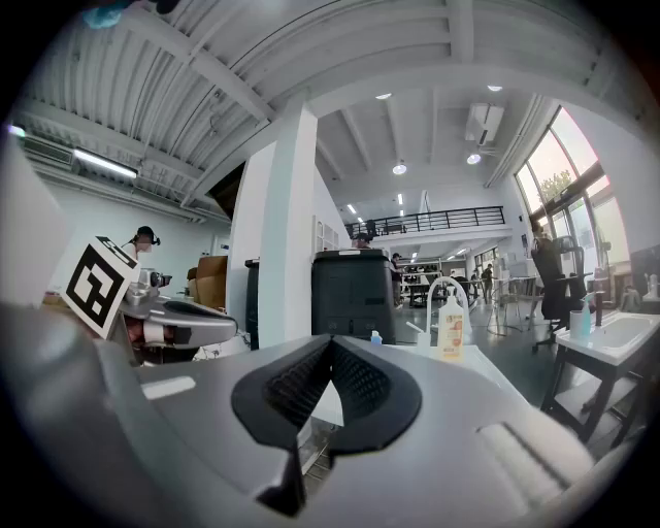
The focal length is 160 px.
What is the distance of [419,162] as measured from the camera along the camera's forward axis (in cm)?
465.8

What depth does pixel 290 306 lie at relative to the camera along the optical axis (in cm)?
77.2

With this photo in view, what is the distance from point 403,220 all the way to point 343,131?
3.800m

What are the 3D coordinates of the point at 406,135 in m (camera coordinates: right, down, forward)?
(2.290, -3.862, 3.756)

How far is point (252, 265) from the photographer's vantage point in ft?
4.194

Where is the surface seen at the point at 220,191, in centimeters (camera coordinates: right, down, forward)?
(-199.9, -123.8, 228.2)

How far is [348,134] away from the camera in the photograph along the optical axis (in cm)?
403.8

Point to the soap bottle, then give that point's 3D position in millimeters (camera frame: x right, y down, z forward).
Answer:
[450,328], at (462, 267, 498)

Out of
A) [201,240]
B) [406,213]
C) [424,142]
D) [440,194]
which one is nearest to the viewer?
[201,240]

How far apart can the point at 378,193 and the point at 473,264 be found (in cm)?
433.3

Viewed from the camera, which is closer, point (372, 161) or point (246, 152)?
point (246, 152)

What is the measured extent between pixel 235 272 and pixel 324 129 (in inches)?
189.39

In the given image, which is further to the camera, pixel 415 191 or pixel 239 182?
pixel 415 191

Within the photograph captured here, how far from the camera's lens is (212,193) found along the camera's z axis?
232.2cm

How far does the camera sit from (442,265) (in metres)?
5.039

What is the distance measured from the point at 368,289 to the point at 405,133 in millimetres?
5305

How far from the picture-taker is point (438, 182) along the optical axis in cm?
462.6

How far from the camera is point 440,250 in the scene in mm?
5077
